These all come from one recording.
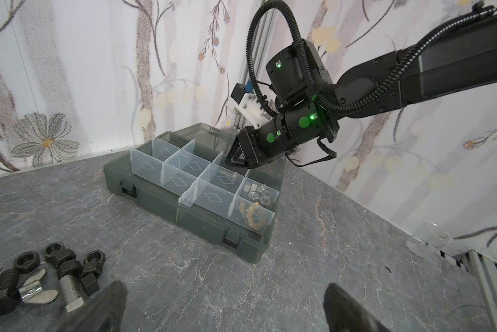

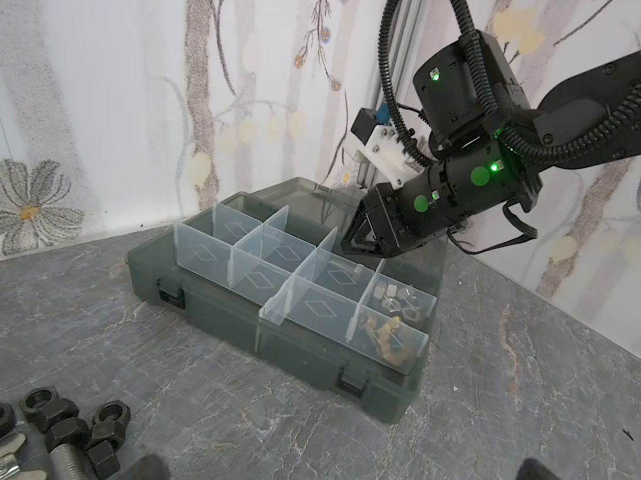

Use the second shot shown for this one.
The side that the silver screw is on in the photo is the left.
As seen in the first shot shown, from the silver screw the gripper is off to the right.
